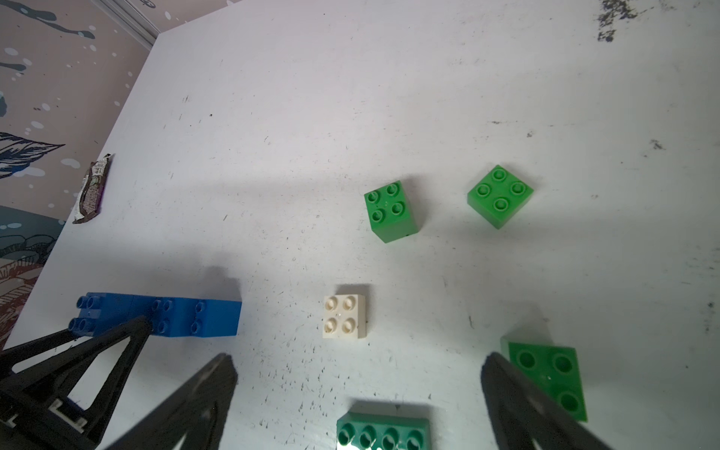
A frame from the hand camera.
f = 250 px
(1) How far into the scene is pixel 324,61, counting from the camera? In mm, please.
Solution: 346 millimeters
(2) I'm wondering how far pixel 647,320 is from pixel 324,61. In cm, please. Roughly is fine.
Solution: 39 centimeters
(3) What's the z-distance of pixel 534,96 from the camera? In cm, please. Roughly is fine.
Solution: 22 centimeters
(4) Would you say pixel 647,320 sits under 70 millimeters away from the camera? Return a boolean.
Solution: false
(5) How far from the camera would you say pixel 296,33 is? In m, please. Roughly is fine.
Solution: 0.39 meters
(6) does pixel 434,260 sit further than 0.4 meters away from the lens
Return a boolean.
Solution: false
